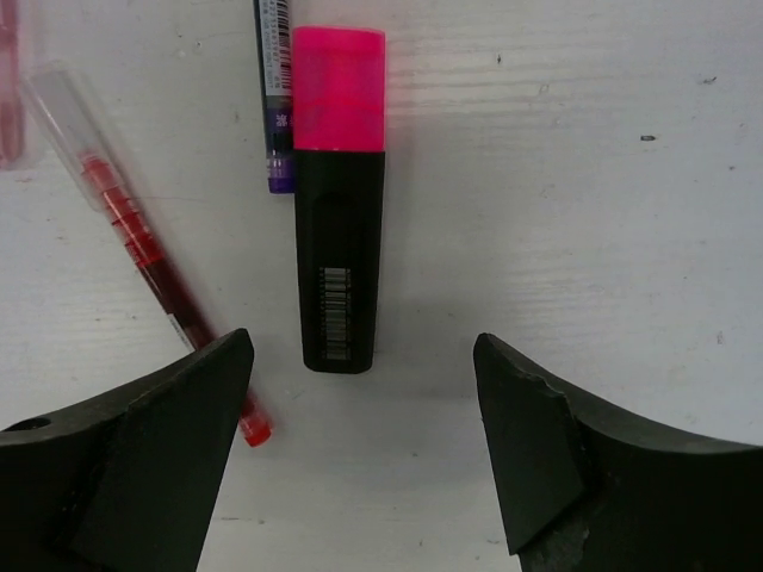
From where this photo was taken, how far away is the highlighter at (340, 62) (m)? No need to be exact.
roughly 0.13 m
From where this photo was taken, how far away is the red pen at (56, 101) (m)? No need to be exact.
roughly 0.15 m
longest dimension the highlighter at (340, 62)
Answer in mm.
roughly 104 mm
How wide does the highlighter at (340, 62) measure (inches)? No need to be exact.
roughly 1 in
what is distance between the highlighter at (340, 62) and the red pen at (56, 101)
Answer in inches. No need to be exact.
roughly 4 in
